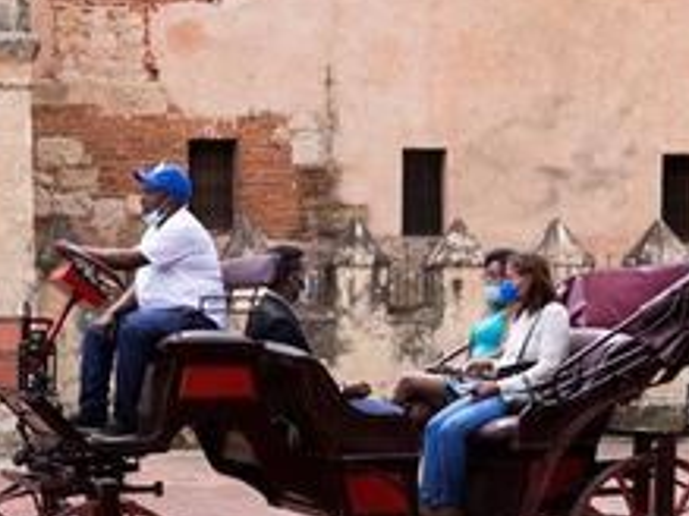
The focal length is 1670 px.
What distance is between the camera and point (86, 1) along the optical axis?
2103cm

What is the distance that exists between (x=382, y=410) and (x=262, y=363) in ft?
2.67

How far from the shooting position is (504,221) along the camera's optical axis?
74.5ft

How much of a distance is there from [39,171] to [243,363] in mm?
13654

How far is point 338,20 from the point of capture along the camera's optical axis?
72.6 ft

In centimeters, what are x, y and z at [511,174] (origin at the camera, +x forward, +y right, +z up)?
(2275, 221, 110)

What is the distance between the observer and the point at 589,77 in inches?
907

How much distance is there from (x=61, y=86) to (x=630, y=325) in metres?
13.7

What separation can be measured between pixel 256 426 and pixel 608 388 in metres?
1.74

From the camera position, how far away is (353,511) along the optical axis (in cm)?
809

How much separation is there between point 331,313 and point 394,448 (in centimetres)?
1028

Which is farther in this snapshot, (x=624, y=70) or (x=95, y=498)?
(x=624, y=70)

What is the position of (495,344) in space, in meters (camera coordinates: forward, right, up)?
(10.84, 0.96, -0.56)

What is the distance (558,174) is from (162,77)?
5.54 metres

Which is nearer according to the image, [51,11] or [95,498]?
[95,498]

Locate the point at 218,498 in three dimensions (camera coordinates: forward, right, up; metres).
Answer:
(14.68, -1.11, -2.13)

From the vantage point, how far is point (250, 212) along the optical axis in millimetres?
21654

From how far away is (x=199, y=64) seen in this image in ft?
70.6

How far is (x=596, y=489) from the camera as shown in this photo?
8256 mm

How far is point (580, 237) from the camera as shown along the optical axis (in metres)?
22.8
